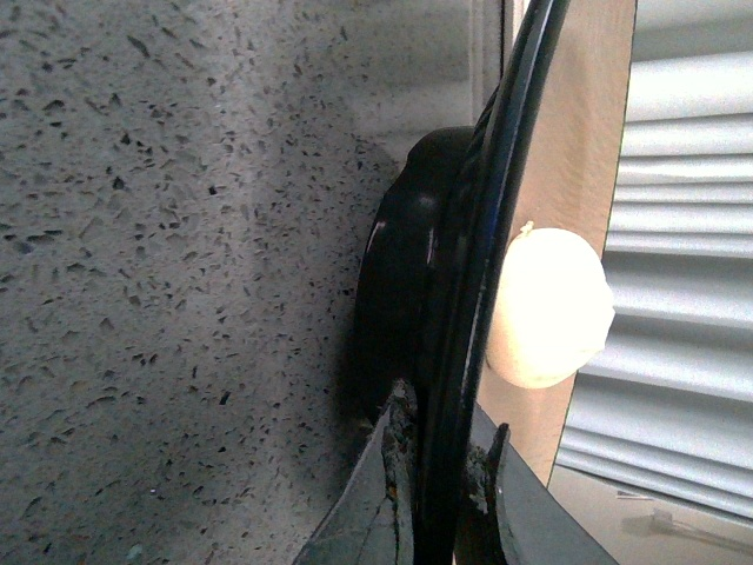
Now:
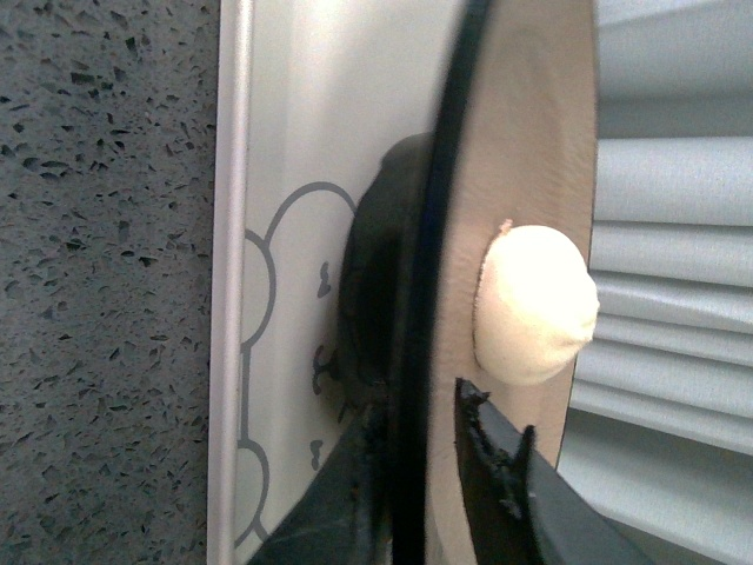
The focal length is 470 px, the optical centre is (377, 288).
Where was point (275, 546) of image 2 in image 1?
on the gripper
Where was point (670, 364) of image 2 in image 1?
[644, 209]
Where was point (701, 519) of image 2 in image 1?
[665, 298]
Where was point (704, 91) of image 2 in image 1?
[659, 30]
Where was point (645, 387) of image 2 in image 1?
[630, 226]
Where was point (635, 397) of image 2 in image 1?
[624, 233]
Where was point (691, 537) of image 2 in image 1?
[659, 309]
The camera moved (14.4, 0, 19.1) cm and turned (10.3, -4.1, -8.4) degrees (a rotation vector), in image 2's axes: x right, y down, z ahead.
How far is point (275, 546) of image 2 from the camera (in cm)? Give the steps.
Match in image 1: it moves with the camera, so can't triangulate
Depth by eye ≈ 5.8 cm
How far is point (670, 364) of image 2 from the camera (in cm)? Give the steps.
Match in image 1: (644, 209)
Lens distortion: small
With the camera's turn undone = (644, 209) rotated by (-10.3, 4.1, 8.4) degrees = (691, 336)
Disparity in y = 336 − 364 = -28 px
Pixels from centre = 336 − 288 = 48 px
Depth = (focal length × move down − pixels from centre × move ahead) ÷ disparity = (470 × 0 − 48 × 19.1) ÷ (-28) = (0 − 916.8) ÷ (-28) = -916.8 ÷ (-28) = 32.7 cm
